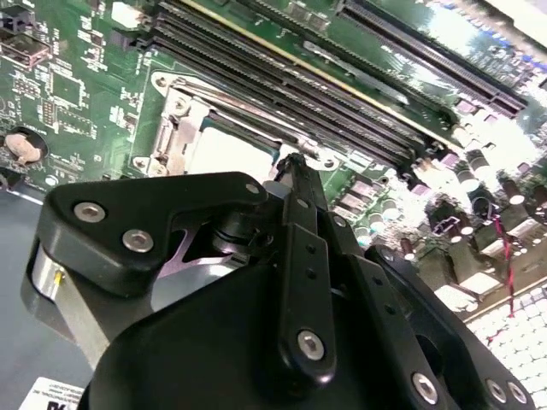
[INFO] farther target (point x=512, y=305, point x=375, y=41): point x=512, y=305
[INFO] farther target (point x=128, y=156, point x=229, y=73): point x=128, y=156
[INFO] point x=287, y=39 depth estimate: 12.6 cm
